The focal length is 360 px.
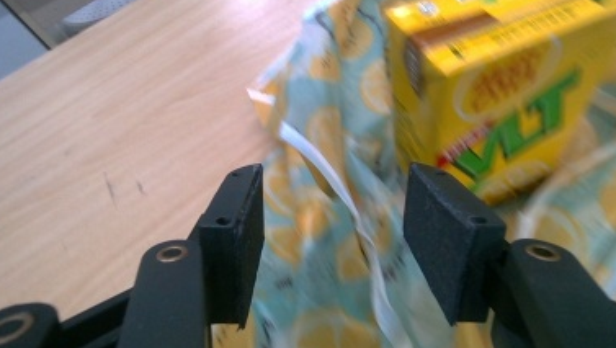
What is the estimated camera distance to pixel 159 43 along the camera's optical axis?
36.9 centimetres

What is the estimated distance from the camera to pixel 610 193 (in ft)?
0.548

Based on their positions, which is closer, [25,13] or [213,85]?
[213,85]

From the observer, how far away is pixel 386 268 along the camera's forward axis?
0.177 meters

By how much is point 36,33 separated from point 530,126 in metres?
1.440

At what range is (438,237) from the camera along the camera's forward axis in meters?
0.084

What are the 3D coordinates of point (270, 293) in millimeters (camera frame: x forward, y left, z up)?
(184, 20, -62)

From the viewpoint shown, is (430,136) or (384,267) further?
(384,267)

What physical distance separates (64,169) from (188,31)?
0.602 feet

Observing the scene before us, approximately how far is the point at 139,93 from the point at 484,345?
1.061 feet

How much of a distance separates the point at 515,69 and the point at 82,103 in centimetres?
36.5

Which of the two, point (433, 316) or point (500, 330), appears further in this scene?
point (433, 316)

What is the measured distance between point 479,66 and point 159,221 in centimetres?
20.6

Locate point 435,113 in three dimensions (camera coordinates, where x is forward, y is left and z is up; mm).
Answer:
(129, -46, 22)

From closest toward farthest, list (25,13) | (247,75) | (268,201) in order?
(268,201) < (247,75) < (25,13)

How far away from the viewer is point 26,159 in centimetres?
31.0

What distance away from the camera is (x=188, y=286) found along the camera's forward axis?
0.061m

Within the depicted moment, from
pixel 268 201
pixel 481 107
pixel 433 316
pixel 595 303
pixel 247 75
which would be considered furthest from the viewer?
pixel 247 75

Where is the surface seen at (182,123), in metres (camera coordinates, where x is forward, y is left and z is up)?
(0.287, 0.103, 0.041)

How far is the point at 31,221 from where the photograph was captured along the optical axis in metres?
0.263

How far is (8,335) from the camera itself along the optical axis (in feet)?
0.170

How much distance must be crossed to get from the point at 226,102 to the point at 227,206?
0.224 metres

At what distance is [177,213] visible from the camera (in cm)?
23.4
